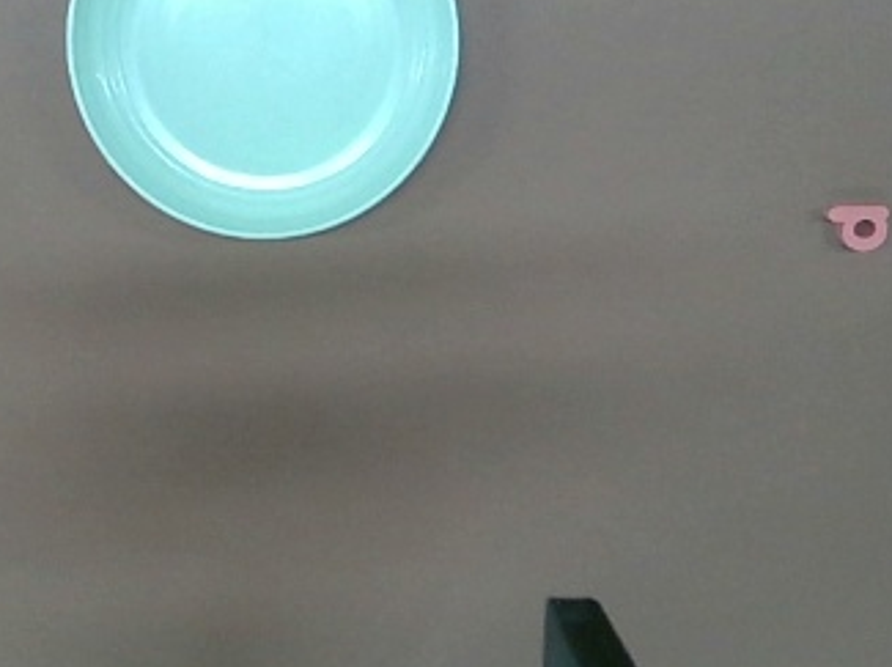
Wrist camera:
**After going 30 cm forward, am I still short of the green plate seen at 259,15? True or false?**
true

